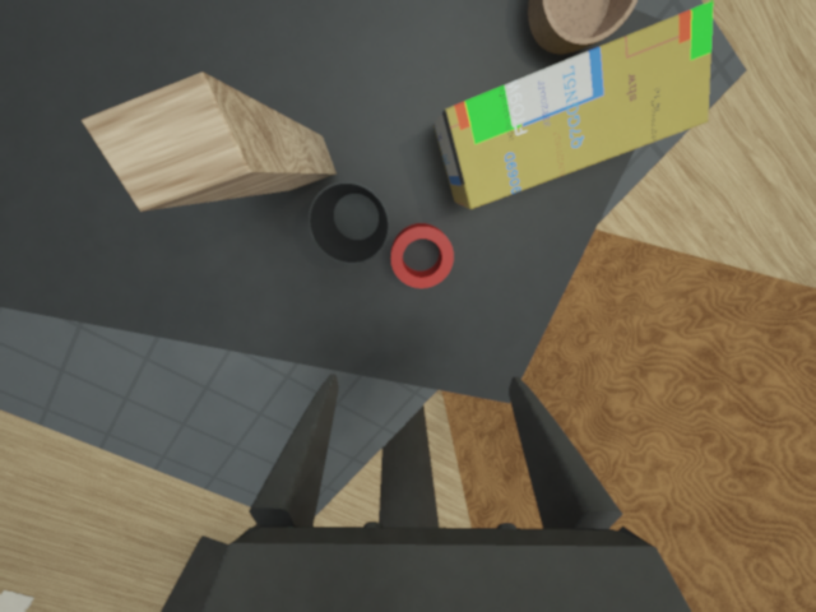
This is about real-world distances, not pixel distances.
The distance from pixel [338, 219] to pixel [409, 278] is 7.3 centimeters.
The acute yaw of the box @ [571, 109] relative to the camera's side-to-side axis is 20°.
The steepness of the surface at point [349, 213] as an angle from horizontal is 0°.
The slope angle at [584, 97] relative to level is 0°.
